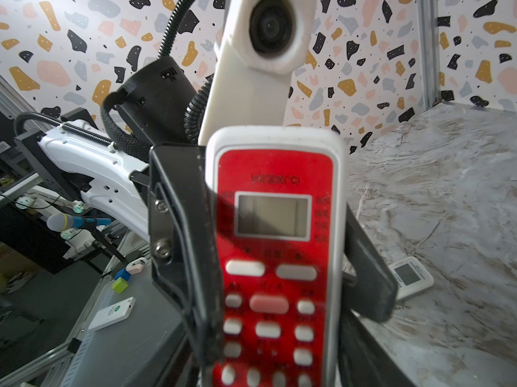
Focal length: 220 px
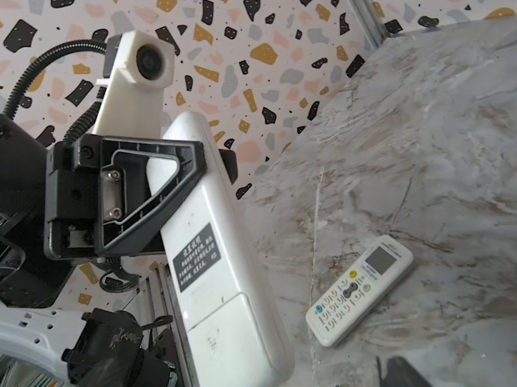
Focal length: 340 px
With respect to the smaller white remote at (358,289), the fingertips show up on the left side of the frame.
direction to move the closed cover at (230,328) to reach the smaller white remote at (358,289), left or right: right
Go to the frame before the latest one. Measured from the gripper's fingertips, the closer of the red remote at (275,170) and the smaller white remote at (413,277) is the red remote.
